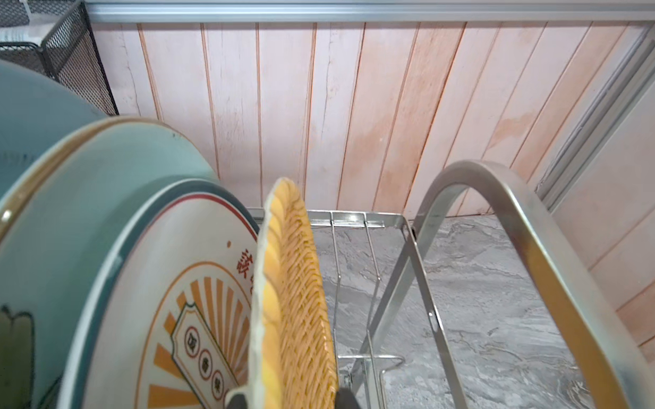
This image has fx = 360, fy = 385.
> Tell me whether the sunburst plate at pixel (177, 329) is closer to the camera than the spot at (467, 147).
yes
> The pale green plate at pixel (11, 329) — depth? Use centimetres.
7.4 centimetres
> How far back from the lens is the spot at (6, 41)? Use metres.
0.261 metres
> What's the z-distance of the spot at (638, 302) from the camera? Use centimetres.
63.2 centimetres
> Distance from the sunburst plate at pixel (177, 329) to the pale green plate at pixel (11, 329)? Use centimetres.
5.6 centimetres
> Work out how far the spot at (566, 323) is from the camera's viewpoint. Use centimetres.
12.2 centimetres
